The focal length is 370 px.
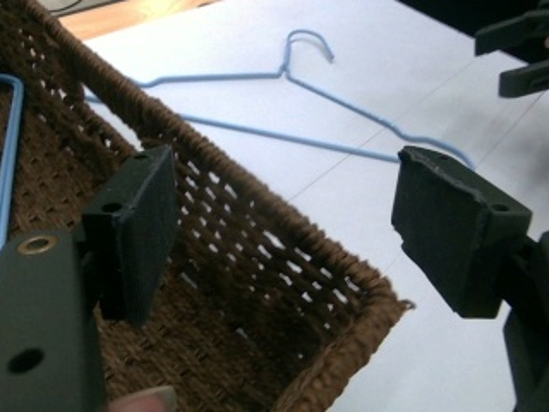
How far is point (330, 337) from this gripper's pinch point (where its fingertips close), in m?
0.085

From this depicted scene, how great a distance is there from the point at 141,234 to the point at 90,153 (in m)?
0.216

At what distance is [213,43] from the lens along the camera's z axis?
436 mm

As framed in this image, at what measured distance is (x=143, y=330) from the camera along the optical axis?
220mm

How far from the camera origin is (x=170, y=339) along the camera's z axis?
0.220m

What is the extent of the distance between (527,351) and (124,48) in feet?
1.445

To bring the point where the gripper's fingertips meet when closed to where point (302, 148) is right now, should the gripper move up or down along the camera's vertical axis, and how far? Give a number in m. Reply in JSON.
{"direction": "up", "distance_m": 0.049}

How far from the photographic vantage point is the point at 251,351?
0.224 meters

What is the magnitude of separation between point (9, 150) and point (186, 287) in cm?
17.9

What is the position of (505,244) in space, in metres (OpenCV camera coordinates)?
(0.049, 0.008, 0.080)

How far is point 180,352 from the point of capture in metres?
0.216

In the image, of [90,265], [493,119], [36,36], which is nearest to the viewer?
[90,265]

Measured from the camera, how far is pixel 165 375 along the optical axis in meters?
0.207

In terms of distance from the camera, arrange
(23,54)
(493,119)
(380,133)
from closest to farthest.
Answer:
1. (23,54)
2. (380,133)
3. (493,119)

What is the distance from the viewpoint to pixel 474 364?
0.246 meters

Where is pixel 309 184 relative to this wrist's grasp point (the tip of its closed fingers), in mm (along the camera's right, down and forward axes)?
(29, -14, 214)

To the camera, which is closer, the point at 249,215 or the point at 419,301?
the point at 249,215

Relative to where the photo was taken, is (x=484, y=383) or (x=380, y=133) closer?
(x=484, y=383)

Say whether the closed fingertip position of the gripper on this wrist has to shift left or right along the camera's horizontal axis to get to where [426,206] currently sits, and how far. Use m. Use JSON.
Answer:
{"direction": "right", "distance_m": 0.039}

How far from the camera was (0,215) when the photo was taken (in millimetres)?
244

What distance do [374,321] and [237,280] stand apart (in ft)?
0.308

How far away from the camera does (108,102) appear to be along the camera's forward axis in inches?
8.20

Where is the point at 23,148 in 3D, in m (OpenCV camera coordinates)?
(-0.201, -0.046, 0.289)

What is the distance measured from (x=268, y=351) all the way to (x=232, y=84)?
276 millimetres

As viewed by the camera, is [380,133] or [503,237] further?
[380,133]

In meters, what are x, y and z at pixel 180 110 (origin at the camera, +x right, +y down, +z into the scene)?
(-0.090, -0.091, 0.354)

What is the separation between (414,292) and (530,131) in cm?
28.2
